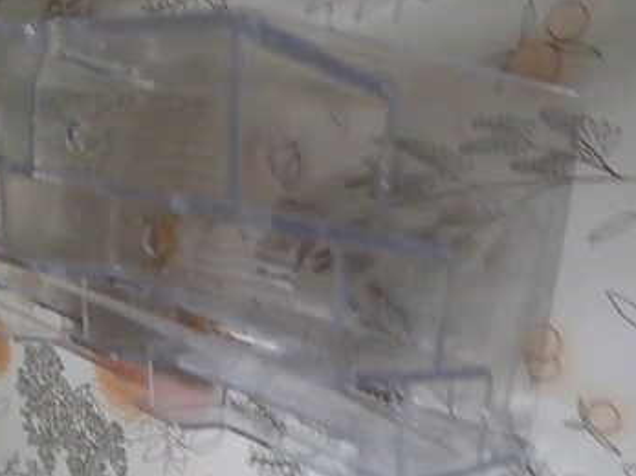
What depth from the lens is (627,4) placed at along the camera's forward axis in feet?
0.472

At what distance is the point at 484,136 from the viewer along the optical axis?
16.5 centimetres

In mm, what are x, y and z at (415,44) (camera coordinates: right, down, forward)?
(23, -47, 176)

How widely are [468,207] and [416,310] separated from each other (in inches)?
1.15

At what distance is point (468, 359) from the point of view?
0.171 m

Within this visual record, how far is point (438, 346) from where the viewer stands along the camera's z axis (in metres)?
0.172

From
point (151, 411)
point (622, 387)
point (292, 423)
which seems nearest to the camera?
point (622, 387)

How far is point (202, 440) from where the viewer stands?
23.7cm

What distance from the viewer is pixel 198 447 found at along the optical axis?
23.9cm

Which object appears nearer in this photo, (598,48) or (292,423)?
(598,48)

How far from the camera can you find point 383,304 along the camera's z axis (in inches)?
7.29

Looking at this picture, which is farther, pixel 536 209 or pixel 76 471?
pixel 76 471

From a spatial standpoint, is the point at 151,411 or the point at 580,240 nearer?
the point at 580,240

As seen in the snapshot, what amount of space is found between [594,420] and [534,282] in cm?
3.2

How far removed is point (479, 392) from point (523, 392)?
11 mm

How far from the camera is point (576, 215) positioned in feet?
0.501

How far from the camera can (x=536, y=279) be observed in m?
0.159

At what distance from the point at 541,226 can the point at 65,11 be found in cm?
20.5

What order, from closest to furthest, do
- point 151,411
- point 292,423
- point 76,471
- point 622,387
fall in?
point 622,387 → point 292,423 → point 151,411 → point 76,471

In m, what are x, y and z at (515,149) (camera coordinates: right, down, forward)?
(0.044, -0.020, 0.160)

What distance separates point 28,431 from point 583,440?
253 mm

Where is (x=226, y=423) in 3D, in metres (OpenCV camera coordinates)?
(-0.030, 0.060, 0.228)
